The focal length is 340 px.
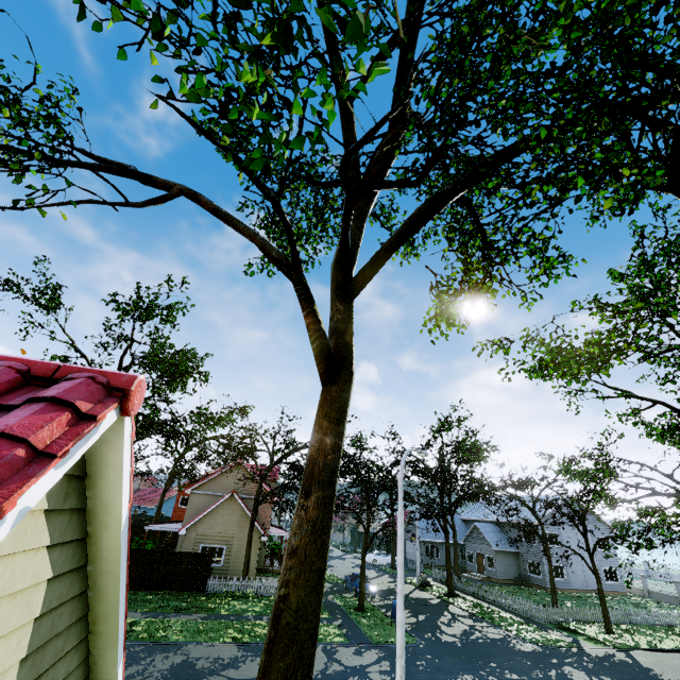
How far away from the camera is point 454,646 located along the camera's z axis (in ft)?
60.0

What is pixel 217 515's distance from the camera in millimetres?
28469

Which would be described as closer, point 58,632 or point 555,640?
point 58,632

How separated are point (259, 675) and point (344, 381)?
614 cm

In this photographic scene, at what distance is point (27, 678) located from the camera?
2.64 metres

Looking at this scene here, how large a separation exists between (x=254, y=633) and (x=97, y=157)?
2246 centimetres

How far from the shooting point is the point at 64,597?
2994mm

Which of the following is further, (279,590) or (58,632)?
(279,590)

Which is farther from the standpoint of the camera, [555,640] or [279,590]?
[555,640]

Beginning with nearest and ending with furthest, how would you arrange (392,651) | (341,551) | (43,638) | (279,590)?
1. (43,638)
2. (279,590)
3. (392,651)
4. (341,551)

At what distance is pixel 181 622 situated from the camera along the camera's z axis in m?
17.8

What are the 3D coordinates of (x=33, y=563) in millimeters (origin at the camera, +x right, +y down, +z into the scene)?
(-2210, 1612, 2451)

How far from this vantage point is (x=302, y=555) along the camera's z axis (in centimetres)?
715

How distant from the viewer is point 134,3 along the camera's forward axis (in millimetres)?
4016

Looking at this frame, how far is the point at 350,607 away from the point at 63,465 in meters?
28.3

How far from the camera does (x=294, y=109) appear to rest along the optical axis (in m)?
3.46

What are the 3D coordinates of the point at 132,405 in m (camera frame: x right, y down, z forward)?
(-1.70, 0.53, 2.78)

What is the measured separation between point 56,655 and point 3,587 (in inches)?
62.8

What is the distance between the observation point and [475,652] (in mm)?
17672

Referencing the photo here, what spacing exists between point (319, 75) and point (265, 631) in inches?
918

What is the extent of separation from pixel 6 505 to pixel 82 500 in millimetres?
1683

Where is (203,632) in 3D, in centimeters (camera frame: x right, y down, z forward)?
(-679, 1456, 1691)

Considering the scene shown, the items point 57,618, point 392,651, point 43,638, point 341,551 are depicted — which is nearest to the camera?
point 43,638
